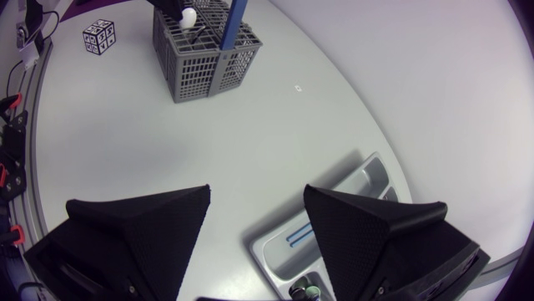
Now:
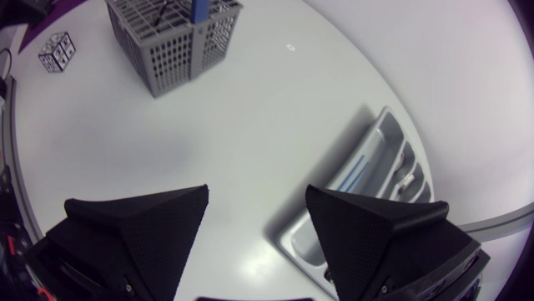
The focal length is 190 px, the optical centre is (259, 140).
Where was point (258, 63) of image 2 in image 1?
[266, 96]
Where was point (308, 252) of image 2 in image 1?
[278, 267]
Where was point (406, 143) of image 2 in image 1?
[390, 188]
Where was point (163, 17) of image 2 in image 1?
[199, 38]
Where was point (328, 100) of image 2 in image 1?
[322, 139]
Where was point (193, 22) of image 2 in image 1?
[221, 48]
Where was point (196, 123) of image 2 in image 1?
[204, 132]
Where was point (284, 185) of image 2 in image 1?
[267, 201]
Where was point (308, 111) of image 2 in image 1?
[301, 144]
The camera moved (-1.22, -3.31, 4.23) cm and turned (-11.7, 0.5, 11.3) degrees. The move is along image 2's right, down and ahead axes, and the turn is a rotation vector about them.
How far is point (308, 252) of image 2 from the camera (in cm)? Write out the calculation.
In image 1: (278, 267)
Lens distortion: too large to triangulate
Depth ≈ 24.7 cm
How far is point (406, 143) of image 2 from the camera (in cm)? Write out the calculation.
In image 1: (390, 188)
Lens distortion: too large to triangulate
Depth ≈ 33.8 cm
